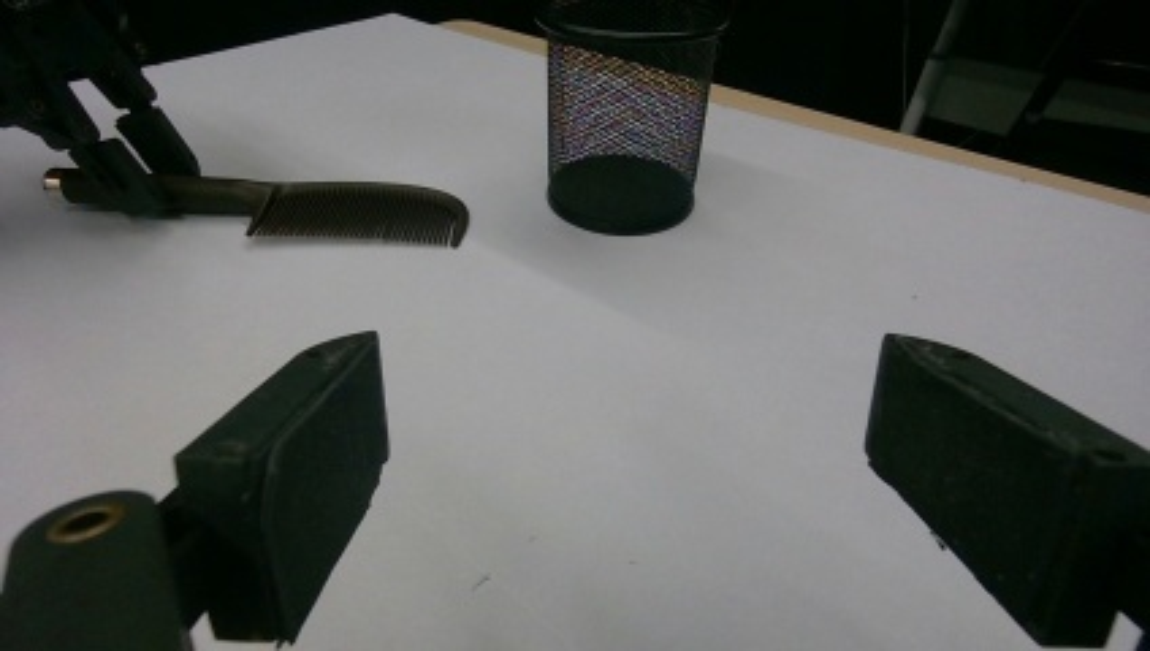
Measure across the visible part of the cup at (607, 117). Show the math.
Real size ≈ 7.4 cm
Edges: (549, 117), (703, 117)
Size in pixels = 703 - 549 = 154 px
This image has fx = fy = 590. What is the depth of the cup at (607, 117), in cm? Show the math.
Depth = focal length · real size / size in pixels = 590 · 7.4 / 154 = 28.4 cm
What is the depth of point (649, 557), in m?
0.175
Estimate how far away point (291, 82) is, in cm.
46.6
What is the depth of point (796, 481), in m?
0.196
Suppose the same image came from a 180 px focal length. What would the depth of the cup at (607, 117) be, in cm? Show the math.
Depth = focal length · real size / size in pixels = 180 · 7.4 / 154 = 8.6 cm
